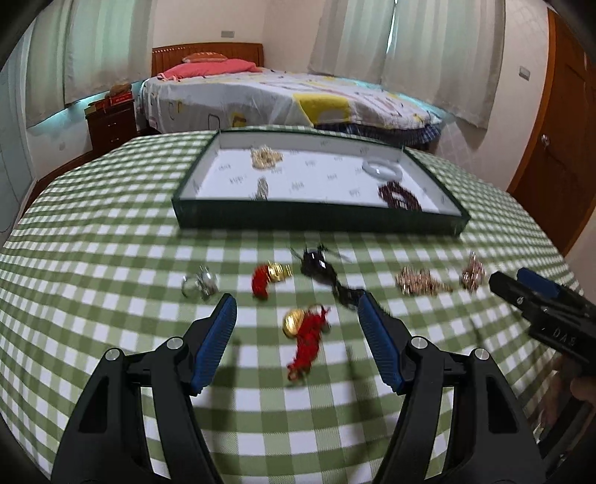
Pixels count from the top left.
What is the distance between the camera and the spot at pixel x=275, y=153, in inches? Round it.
The camera is 13 in from the spot at pixel x=275, y=153.
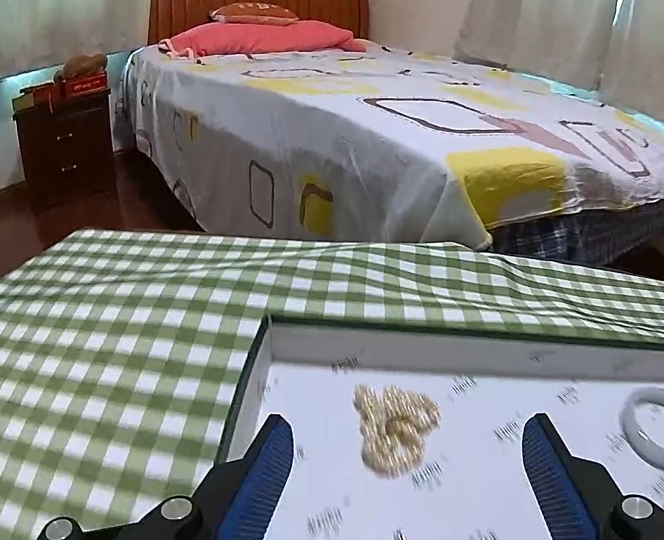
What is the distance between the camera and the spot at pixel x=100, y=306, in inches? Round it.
The camera is 12 in from the spot at pixel x=100, y=306.
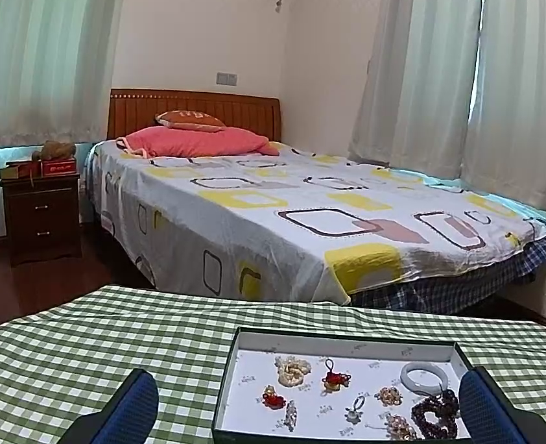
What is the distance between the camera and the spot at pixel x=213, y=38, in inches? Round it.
The camera is 106 in from the spot at pixel x=213, y=38.
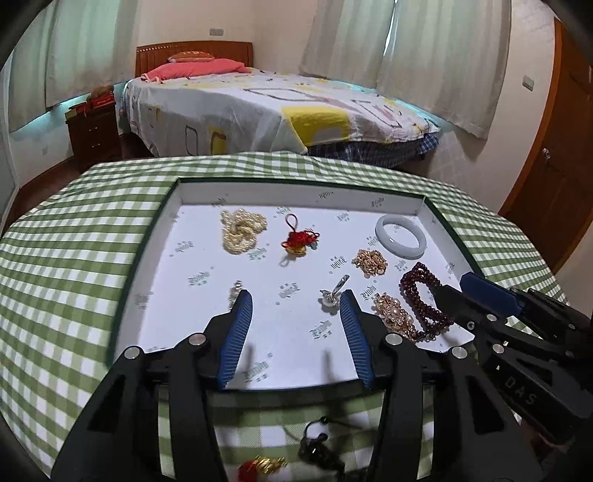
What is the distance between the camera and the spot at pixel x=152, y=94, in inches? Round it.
The camera is 33 in from the spot at pixel x=152, y=94.
